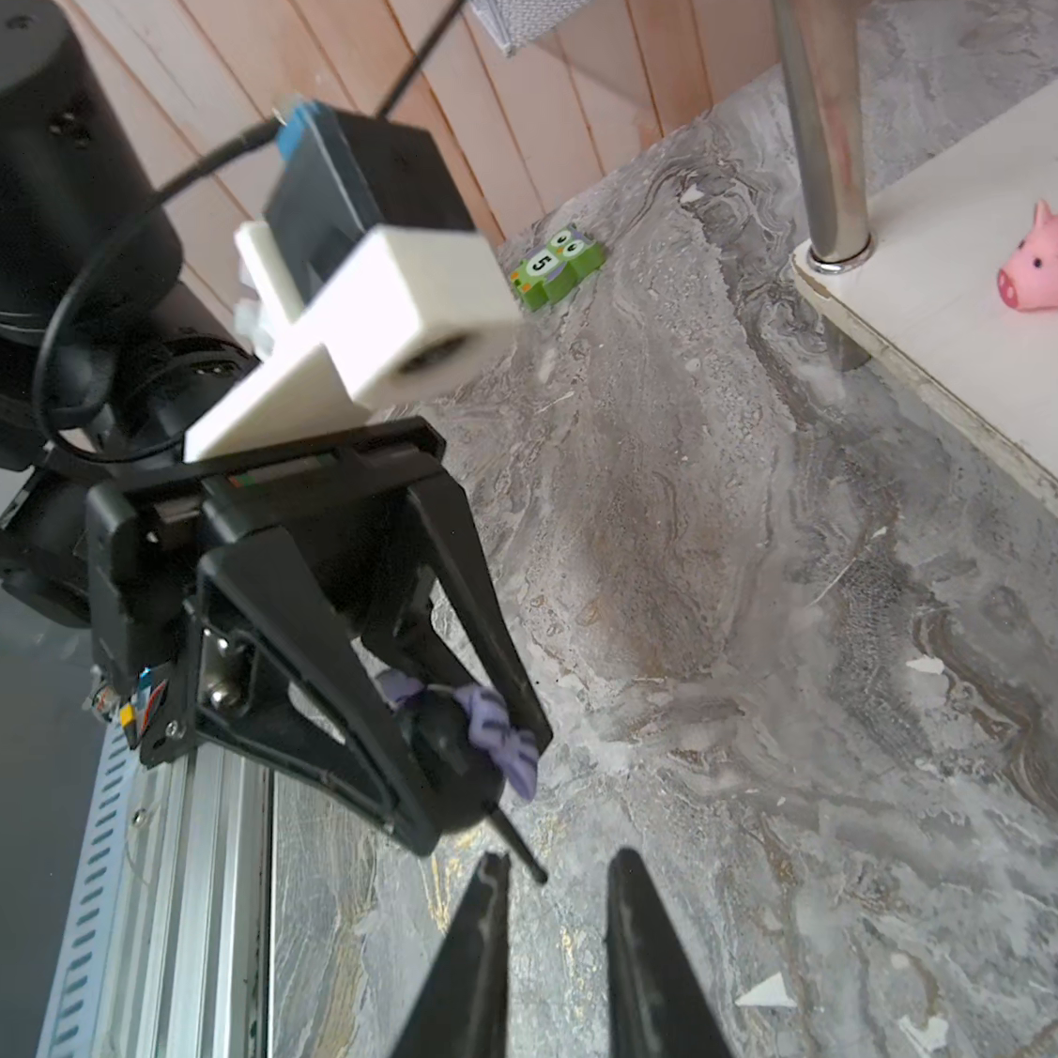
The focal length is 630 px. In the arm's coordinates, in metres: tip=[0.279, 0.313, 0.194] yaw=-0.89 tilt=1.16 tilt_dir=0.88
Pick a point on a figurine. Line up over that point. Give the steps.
Figurine: at (496, 728)
Where the gripper would land: (768, 980)
Offset right in the picture ≈ -0.035 m
Offset up in the picture ≈ 0.040 m
Picture right, in the arm's axes = (cos(yaw), sin(yaw)) = (cos(-0.89), sin(-0.89)) = (0.629, -0.777)
Picture up, in the arm's axes = (-sin(yaw), cos(yaw)) = (0.777, 0.629)
Move = offset right × picture right + offset up × picture up = -0.035 × (0.629, -0.777) + 0.040 × (0.777, 0.629) = (0.009, 0.052) m
Goal = tip + move = (0.279, 0.313) + (0.009, 0.052) = (0.288, 0.365) m
Length of the move = √(0.009² + 0.052²) = 0.053 m
Lined up before the move (within 0.02 m)? 0.053 ≥ 0.02, so no
